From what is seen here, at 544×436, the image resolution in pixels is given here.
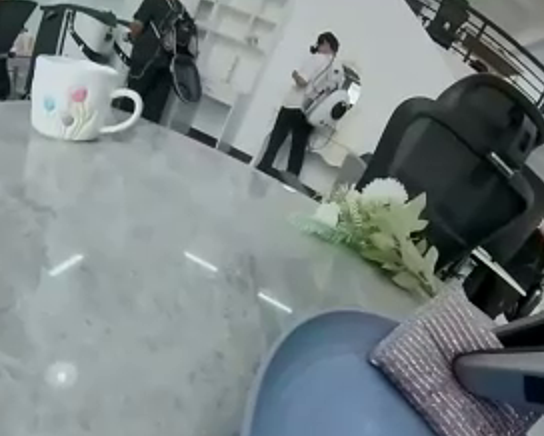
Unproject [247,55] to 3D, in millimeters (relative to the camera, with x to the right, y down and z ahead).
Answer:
(-244, -1825, 3339)

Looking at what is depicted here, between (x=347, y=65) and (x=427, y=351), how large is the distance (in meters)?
3.626

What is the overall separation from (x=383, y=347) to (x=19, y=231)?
0.258 metres

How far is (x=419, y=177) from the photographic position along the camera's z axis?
2.368ft

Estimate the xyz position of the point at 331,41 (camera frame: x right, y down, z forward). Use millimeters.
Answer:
(599, -1789, 2996)

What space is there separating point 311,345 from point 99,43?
356.1 cm

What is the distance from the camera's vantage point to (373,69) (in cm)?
326.3

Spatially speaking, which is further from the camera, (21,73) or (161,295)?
(21,73)

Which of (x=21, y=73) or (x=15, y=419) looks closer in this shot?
(x=15, y=419)

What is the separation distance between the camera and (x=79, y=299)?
0.141 meters

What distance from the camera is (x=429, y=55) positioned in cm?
318.9

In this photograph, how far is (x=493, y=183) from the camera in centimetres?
70.2

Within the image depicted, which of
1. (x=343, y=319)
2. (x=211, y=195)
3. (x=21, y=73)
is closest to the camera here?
(x=343, y=319)

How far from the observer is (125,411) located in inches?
3.94

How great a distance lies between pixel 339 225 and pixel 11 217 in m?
0.358

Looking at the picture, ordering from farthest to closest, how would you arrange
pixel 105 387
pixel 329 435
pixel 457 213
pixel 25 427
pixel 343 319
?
pixel 457 213 > pixel 343 319 > pixel 329 435 > pixel 105 387 > pixel 25 427

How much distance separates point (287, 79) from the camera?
3358 mm

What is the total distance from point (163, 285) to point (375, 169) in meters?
0.660

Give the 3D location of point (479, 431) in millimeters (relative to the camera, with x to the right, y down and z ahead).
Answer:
(142, 128, 146)

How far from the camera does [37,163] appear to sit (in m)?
0.252

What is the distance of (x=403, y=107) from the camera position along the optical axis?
0.676 m

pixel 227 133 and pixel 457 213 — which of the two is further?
pixel 227 133

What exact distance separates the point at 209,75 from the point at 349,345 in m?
3.755
